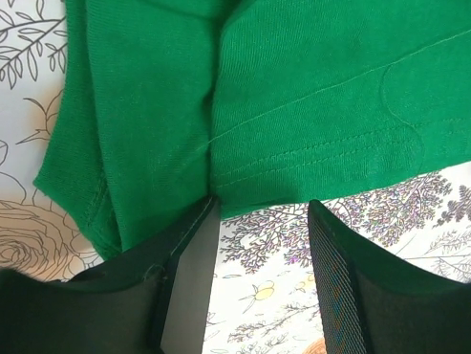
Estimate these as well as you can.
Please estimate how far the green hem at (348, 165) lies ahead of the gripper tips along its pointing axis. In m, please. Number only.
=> 0.016
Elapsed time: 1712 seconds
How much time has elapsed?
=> The elapsed time is 1712 seconds.
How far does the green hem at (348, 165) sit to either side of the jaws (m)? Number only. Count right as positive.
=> +0.036
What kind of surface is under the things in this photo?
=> It is a white surface printed with line drawings of plants, leaves and branches.
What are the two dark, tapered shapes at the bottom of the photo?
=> Gripper fingers
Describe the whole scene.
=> A green piece of fabric with visible stitching lies folded on a white surface decorated with botanical line drawings. Two dark gripper fingers reach in from the bottom of the view, with their tips near the fabric's lower edge.
